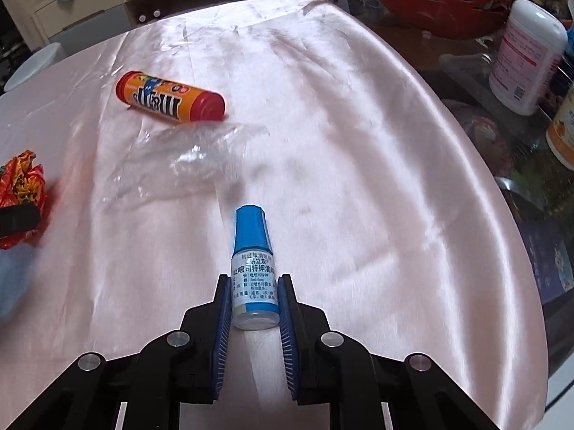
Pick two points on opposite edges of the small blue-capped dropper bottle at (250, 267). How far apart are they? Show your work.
Actual span ≈ 1.8 cm
Edge pixels: (230, 268), (274, 267)
Apparent span = √((274 - 230)² + (268 - 267)²) = 44 px
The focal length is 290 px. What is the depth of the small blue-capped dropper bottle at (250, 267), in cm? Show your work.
Depth = focal length × actual span / apparent span = 290 × 1.8 / 44 = 11.9 cm
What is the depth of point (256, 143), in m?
0.178
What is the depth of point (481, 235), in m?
0.109
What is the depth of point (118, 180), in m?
0.181
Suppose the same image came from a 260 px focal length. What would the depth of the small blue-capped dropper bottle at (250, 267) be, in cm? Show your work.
Depth = focal length × actual span / apparent span = 260 × 1.8 / 44 = 10.6 cm
